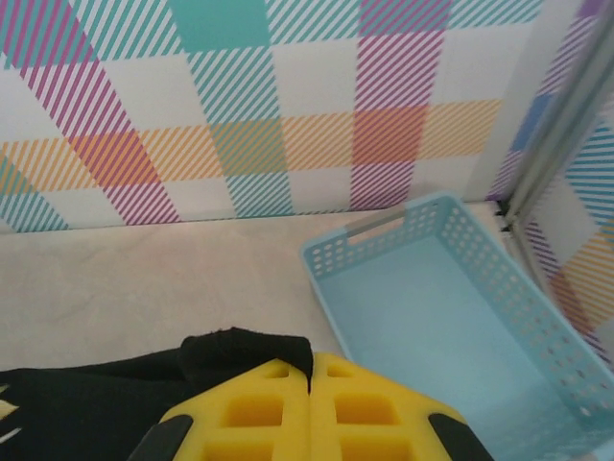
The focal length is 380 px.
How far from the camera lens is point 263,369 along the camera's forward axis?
8.0 centimetres

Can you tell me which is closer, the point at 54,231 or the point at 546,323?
the point at 546,323

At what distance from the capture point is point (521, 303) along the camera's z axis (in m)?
0.41

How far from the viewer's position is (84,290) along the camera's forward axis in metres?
0.51

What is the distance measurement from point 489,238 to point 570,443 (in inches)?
8.20

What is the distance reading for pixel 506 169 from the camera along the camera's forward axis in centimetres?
53.6

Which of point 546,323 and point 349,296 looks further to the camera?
point 349,296

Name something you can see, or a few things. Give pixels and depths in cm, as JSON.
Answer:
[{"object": "blue basket", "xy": [451, 307], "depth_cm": 46.3}]

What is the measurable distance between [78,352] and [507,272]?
20.36 inches

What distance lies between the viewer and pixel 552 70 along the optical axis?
1.359ft

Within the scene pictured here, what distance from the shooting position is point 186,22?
0.35 metres

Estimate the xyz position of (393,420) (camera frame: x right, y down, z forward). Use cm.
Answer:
(1.6, 3.2, 6.5)

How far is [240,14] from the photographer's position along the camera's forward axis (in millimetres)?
351

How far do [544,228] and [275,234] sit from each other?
0.38 meters

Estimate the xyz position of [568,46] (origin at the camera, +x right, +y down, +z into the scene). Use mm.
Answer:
(280, -195, 393)

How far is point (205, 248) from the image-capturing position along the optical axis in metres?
0.54

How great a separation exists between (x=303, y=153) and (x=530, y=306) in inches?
12.44

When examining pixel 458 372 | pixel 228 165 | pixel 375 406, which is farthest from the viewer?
pixel 228 165
